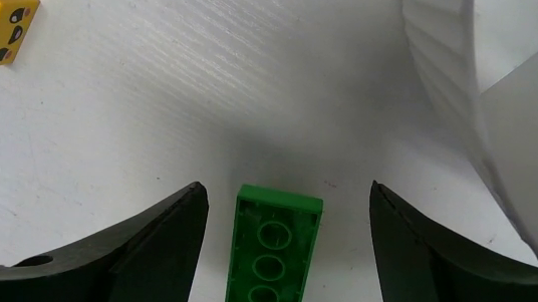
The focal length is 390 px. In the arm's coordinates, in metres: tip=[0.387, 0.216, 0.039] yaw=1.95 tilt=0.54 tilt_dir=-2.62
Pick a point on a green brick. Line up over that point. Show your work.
Green brick: pixel (276, 221)
Going straight down, the gripper lands at: (287, 193)
Gap right in the image: about -0.003 m
Gap up in the image: about -0.007 m
Image right, in the arm's axes = (cos(yaw), sin(yaw)) = (cos(1.95), sin(1.95)) = (-0.370, 0.929)
Image up, in the arm's axes = (-sin(yaw), cos(yaw)) = (-0.929, -0.370)
Move = gap right * image right + gap up * image up = -0.003 * (-0.370, 0.929) + (-0.007) * (-0.929, -0.370) = (0.008, 0.000) m
New position = tip + move = (0.387, 0.216) + (0.008, 0.000) = (0.395, 0.216) m
Distance to move = sqrt(0.008^2 + 0.000^2) = 0.008 m
Lined up to begin with (within 0.02 m)? 0.008 < 0.02, so yes
